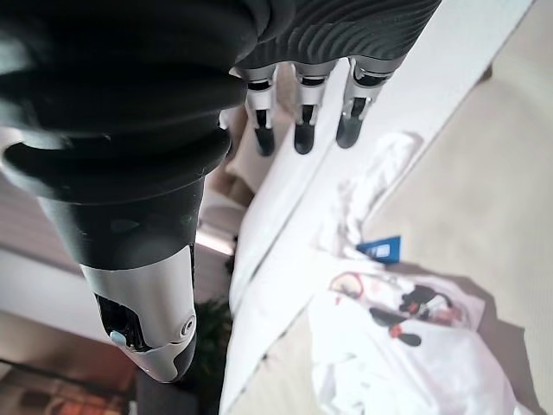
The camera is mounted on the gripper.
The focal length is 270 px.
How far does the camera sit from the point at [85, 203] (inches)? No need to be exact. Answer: 2
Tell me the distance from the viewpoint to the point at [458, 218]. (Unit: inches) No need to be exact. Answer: 14
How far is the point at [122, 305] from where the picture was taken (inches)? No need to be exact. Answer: 3
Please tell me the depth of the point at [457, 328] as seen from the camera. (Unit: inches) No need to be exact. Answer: 10
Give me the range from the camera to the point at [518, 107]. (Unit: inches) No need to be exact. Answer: 14
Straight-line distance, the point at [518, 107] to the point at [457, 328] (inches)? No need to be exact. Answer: 11
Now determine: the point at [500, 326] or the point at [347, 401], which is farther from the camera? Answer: point at [347, 401]
